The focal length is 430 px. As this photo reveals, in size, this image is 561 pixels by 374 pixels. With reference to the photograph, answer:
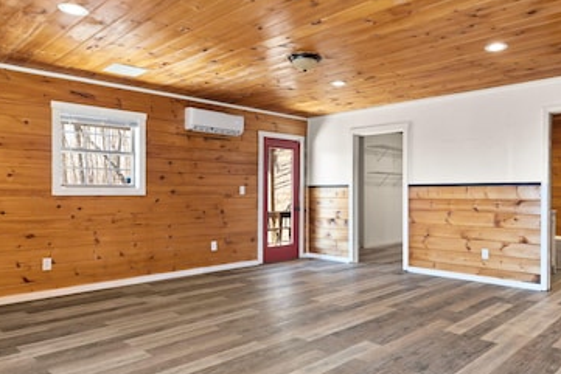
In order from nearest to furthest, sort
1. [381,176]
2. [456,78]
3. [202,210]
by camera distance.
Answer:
[456,78] < [202,210] < [381,176]

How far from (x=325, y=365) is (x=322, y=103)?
162 inches

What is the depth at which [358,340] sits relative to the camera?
3.12 meters

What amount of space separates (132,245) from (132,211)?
0.41 meters

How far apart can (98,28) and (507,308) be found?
13.9ft

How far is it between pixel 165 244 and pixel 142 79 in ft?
6.60

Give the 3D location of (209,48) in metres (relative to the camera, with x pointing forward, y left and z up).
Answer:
(3.85, 0.59, 1.19)

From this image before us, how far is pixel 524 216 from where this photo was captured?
4622 mm

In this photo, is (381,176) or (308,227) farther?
(381,176)

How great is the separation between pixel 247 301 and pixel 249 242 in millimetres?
2172

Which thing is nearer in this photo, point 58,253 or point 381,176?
point 58,253

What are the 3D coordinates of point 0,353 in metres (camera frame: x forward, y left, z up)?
(3.19, 1.89, -1.14)

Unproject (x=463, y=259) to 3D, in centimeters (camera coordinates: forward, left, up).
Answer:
(515, -230, -91)

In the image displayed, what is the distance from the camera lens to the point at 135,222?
541 cm

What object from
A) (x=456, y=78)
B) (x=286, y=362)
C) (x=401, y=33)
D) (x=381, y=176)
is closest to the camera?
(x=286, y=362)

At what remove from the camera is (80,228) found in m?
5.02

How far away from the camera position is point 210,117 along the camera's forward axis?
19.1ft

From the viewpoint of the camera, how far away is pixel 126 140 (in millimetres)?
5457

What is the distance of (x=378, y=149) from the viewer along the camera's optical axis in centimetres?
866

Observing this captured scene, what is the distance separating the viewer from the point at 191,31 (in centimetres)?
345

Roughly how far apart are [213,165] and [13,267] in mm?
2541

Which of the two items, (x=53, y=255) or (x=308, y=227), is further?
(x=308, y=227)

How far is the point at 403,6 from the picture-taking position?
2833mm
